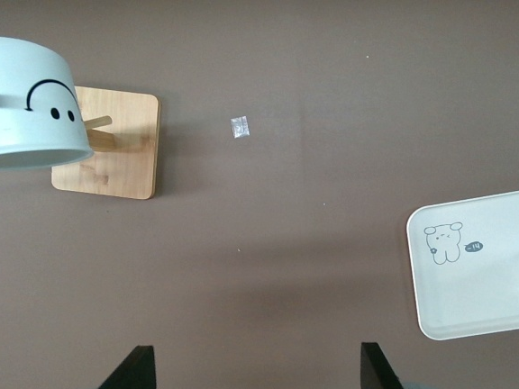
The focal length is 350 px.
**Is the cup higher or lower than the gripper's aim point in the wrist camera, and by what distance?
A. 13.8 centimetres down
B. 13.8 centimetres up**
B

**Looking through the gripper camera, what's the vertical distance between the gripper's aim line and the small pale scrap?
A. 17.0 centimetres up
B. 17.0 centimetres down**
A

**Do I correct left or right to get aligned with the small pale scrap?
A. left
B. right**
A

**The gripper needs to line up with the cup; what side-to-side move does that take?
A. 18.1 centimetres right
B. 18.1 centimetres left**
B

